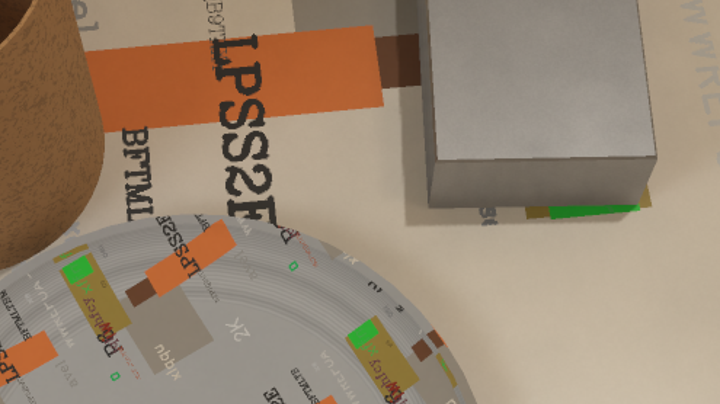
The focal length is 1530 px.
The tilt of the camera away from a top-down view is 25°.
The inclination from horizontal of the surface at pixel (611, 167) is 90°.
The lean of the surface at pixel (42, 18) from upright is 0°.
